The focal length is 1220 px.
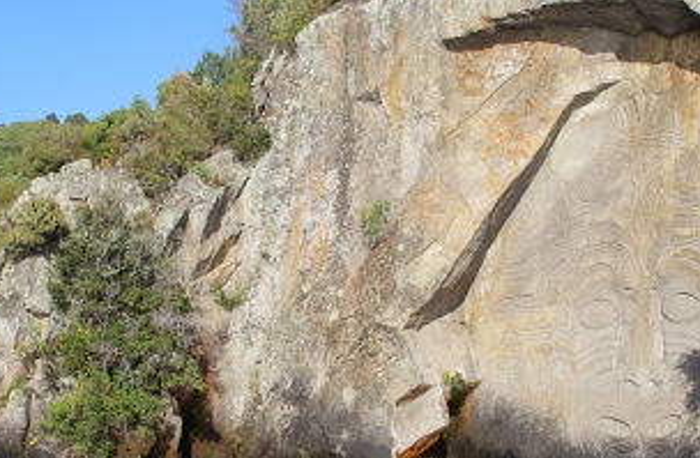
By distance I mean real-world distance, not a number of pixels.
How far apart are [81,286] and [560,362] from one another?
9285 millimetres

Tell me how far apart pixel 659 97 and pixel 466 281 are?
505 cm

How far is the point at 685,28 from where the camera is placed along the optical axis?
71.2 feet

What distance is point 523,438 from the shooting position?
22.1 metres

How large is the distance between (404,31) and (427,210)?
3.68 metres

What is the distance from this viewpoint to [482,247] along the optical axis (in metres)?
23.3

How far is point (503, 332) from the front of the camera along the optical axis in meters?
23.2

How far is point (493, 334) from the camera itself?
23.3 metres

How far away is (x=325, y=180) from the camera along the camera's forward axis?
81.1 ft

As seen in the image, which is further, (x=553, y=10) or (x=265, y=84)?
(x=265, y=84)

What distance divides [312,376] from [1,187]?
32.2 feet

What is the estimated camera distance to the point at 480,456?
22.4 meters

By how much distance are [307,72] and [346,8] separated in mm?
1556

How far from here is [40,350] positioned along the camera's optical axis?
80.0 feet

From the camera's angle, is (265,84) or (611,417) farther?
(265,84)

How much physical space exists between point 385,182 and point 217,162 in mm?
4353

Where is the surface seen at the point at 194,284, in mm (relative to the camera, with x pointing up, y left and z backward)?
(-1135, 3184, -25478)

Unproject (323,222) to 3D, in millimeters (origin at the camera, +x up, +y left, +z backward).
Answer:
(139, 521, -24535)

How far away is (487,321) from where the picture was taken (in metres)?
23.5

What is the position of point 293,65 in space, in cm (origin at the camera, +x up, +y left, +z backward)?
(346, 119, -2600)
